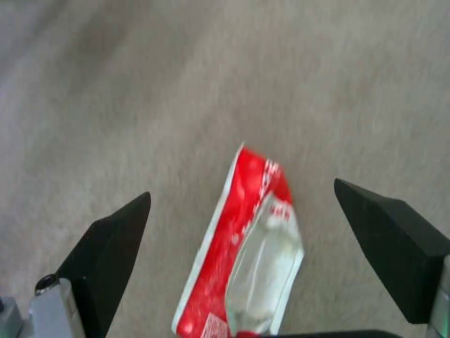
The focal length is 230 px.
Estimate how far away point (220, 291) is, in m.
0.215
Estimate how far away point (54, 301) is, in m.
0.065
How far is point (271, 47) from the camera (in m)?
0.313
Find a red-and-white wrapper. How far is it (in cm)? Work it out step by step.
Location: (247, 262)
Opposite edges: (203, 238), (296, 273)
Apparent span = √((296 − 203)² + (273 − 238)²) = 99 px
True span ≈ 9.3 cm
Depth = focal length × true span / apparent span = 230 × 9.3 / 99 = 21.6 cm
